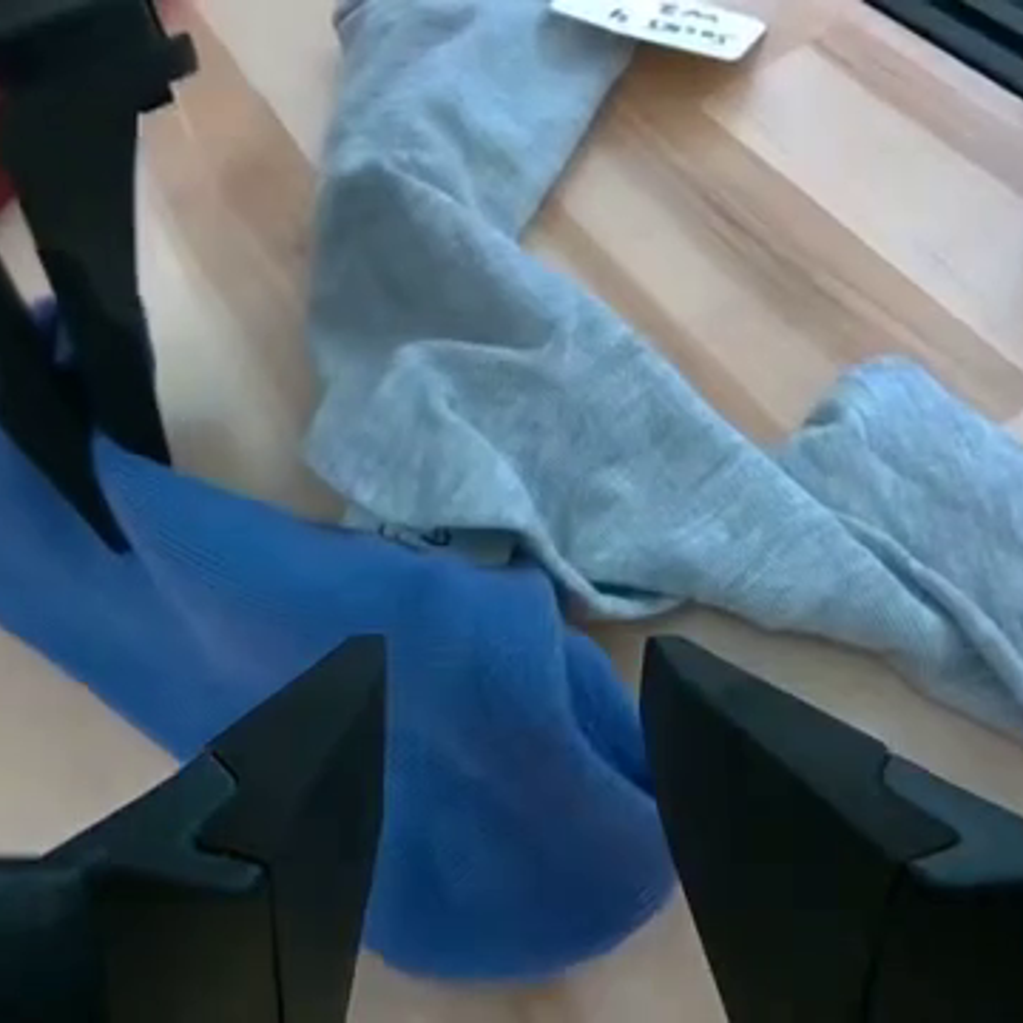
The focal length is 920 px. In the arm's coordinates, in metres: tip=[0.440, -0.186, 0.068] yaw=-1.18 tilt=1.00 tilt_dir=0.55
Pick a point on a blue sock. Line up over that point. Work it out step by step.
Blue sock: pixel (444, 726)
Where the gripper would land: (550, 748)
Offset right in the picture ≈ -0.014 m
Offset up in the picture ≈ 0.005 m
Picture right, in the arm's axes = (cos(yaw), sin(yaw)) = (cos(-1.18), sin(-1.18)) = (0.381, -0.925)
Picture up, in the arm's axes = (-sin(yaw), cos(yaw)) = (0.925, 0.381)
Move = offset right × picture right + offset up × picture up = -0.014 × (0.381, -0.925) + 0.005 × (0.925, 0.381) = (-0.001, 0.015) m
New position = tip + move = (0.440, -0.186) + (-0.001, 0.015) = (0.439, -0.171) m
Length of the move = √((-0.001)² + 0.015²) = 0.015 m
Lined up before the move (within 0.02 m)? 0.015 < 0.02, so yes
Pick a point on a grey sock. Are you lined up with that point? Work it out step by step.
Grey sock: pixel (660, 487)
Where the gripper would land: (550, 748)
Offset right in the picture ≈ 0.022 m
Offset up in the picture ≈ 0.050 m
Picture right, in the arm's axes = (cos(yaw), sin(yaw)) = (cos(-1.18), sin(-1.18)) = (0.381, -0.925)
Picture up, in the arm's axes = (-sin(yaw), cos(yaw)) = (0.925, 0.381)
Move = offset right × picture right + offset up × picture up = 0.022 × (0.381, -0.925) + 0.050 × (0.925, 0.381) = (0.055, -0.001) m
New position = tip + move = (0.440, -0.186) + (0.055, -0.001) = (0.495, -0.187) m
Length of the move = √(0.055² + (-0.001)²) = 0.055 m
Lined up (within 0.02 m)? 0.055 ≥ 0.02, so no
